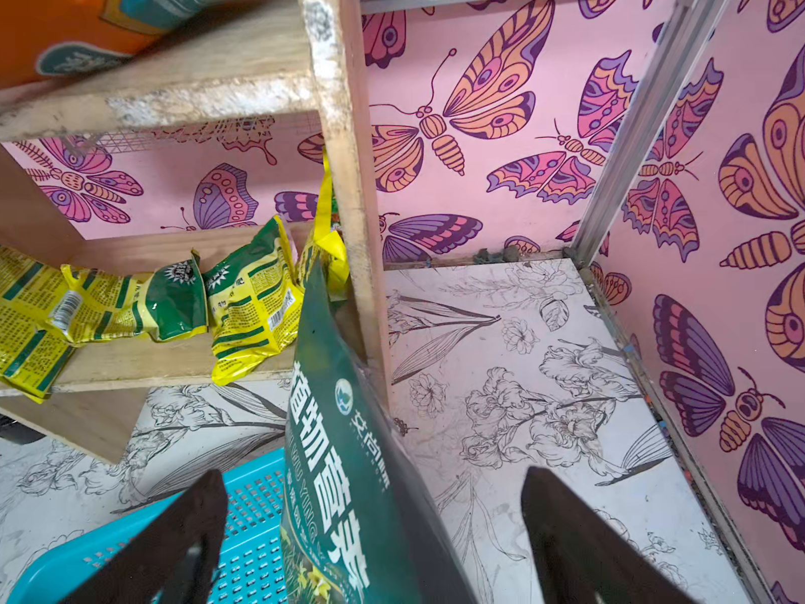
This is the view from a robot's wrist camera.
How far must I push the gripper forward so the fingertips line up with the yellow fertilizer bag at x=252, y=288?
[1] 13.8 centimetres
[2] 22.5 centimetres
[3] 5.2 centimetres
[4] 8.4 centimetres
2
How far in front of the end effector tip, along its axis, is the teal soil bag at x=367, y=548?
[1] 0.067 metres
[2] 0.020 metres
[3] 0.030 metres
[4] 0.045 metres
3
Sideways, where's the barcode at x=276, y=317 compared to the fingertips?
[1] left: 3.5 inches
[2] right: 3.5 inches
1
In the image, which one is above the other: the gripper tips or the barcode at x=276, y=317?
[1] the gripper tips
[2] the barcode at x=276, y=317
2
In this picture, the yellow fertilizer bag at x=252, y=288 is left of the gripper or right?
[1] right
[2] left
2
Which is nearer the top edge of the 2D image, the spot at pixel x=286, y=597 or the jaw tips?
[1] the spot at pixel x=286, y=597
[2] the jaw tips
2
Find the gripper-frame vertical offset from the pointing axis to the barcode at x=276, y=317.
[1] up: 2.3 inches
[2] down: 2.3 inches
2
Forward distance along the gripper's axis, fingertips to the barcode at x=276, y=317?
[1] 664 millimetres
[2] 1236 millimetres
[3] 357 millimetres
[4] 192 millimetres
4
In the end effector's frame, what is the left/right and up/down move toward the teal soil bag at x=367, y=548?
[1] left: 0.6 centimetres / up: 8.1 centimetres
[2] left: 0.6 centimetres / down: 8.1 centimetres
2
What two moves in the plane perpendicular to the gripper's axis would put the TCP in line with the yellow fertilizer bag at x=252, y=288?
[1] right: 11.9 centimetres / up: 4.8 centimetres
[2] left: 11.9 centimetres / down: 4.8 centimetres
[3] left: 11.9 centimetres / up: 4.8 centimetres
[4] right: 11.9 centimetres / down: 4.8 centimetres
2
